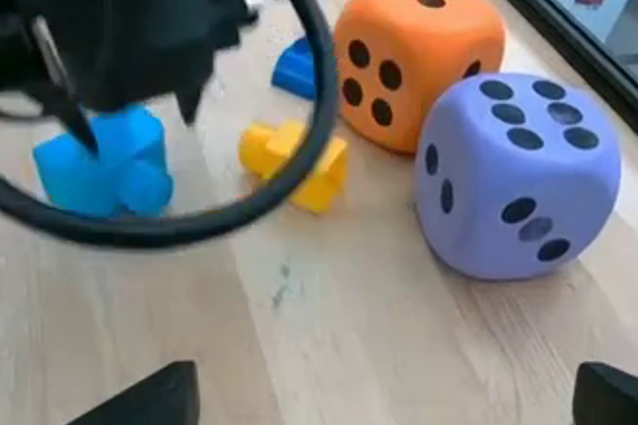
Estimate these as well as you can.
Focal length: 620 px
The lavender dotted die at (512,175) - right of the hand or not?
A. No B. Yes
B
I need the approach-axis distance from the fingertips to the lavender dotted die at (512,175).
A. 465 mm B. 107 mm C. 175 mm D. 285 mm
C
